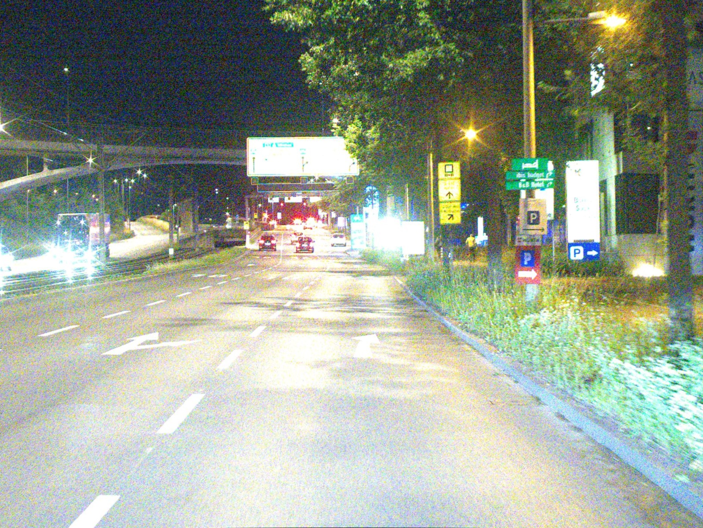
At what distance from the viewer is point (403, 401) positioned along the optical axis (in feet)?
48.4

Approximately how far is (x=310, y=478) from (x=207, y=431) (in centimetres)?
255

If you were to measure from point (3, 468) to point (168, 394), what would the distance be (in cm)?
509

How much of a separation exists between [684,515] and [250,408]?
5.95 meters

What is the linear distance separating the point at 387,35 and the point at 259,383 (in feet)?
46.6

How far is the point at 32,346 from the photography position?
2128 centimetres

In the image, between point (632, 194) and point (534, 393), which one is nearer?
point (534, 393)

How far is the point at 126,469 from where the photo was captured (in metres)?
10.1

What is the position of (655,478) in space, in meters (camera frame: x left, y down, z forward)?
(-1.95, 1.36, 9.66)

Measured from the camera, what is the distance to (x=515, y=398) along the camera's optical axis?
15.0 meters

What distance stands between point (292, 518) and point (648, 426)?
351 cm

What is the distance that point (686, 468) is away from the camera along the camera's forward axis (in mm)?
9450

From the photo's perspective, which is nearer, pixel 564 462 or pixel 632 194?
pixel 564 462

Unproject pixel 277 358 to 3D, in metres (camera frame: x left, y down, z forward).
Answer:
(0.97, 1.23, 19.66)

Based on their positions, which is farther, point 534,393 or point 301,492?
point 534,393

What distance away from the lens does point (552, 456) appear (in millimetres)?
10869

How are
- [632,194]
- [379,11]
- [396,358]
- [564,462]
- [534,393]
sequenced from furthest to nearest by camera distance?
[632,194], [379,11], [396,358], [534,393], [564,462]

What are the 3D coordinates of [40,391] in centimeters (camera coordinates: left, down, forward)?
(313, 127, 1515)

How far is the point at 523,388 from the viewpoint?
52.6 ft

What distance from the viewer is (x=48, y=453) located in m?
10.9

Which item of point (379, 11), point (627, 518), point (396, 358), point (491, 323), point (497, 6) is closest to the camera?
point (627, 518)

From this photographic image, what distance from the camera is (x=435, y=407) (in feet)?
46.2

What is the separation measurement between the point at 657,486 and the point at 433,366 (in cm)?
941
